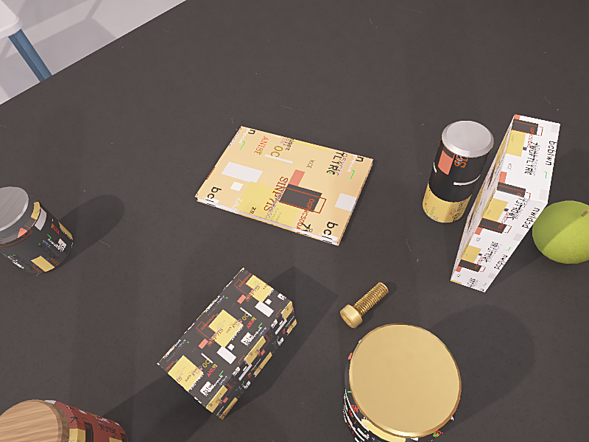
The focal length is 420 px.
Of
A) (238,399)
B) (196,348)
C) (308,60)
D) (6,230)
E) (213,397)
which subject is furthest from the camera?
(308,60)

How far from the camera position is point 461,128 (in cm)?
45.6

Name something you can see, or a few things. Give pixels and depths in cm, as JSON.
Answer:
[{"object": "bolt", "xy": [363, 305], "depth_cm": 47.7}, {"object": "book", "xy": [287, 183], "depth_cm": 59.2}, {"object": "box", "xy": [230, 342], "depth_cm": 41.6}]

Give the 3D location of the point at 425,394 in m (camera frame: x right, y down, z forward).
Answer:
(0.095, 0.125, 0.305)

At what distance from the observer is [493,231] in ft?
1.31

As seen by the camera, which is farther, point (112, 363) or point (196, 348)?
point (112, 363)

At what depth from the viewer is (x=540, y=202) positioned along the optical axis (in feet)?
1.14

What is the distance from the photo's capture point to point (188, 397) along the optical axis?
456mm

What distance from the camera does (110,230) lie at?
0.59m

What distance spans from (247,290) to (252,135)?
0.29 meters

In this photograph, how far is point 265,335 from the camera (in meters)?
0.42

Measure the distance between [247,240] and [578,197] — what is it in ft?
1.44

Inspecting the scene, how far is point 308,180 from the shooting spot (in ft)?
1.94

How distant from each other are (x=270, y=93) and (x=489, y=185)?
418 mm

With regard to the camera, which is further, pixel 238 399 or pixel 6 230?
pixel 6 230

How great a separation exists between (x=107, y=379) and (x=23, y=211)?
0.21m

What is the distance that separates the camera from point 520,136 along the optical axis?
385mm

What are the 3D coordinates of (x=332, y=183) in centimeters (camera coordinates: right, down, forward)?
(5.3, -5.3, 58.6)
